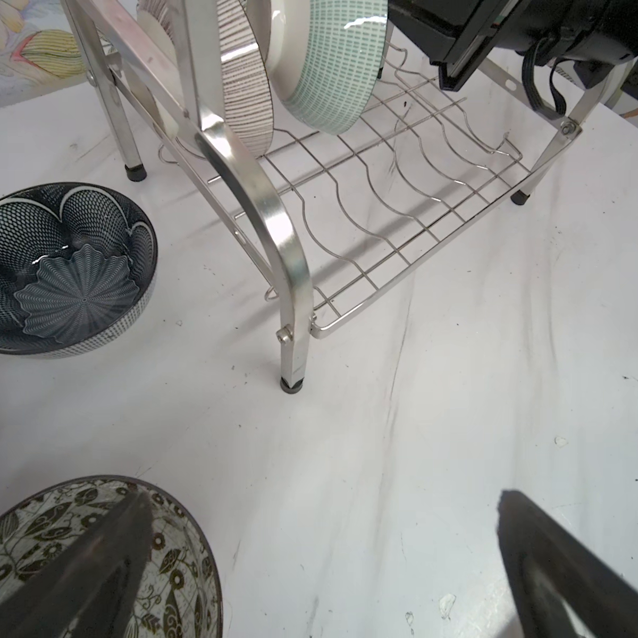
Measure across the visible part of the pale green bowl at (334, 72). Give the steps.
Actual size: about 4.4 cm
Edge pixels: (306, 52), (377, 72)
Size in the image = sqrt((377 - 306)^2 + (72 - 52)^2) = 74 px
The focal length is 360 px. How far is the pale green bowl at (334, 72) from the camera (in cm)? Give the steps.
Depth = focal length * actual size / size in the image = 360 * 4.4 / 74 = 21.4 cm
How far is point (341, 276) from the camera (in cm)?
30.8
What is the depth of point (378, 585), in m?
0.212
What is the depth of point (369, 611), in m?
0.206
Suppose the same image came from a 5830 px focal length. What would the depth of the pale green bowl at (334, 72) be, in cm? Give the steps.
Depth = focal length * actual size / size in the image = 5830 * 4.4 / 74 = 346.6 cm
